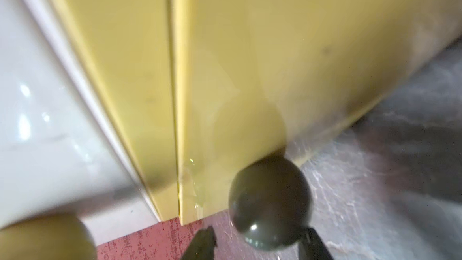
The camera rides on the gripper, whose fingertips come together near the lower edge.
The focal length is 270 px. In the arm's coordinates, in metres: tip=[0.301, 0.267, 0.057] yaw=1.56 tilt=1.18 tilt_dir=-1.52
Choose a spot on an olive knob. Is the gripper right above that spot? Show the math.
Olive knob: at (270, 194)
Going straight down, the gripper lands at: (354, 203)
Error right in the image ≈ 0.003 m
Error up in the image ≈ 0.024 m
Image right, in the arm's axes = (cos(yaw), sin(yaw)) = (cos(1.56), sin(1.56)) = (0.011, 1.000)
Image up, in the arm's axes = (-sin(yaw), cos(yaw)) = (-1.000, 0.011)
Move = error right × image right + error up × image up = 0.003 × (0.011, 1.000) + 0.024 × (-1.000, 0.011) = (-0.024, 0.003) m
Goal = tip + move = (0.301, 0.267) + (-0.024, 0.003) = (0.277, 0.270) m
Distance to move = √((-0.024)² + 0.003²) = 0.024 m
Lined up (within 0.02 m)? 0.024 ≥ 0.02, so no
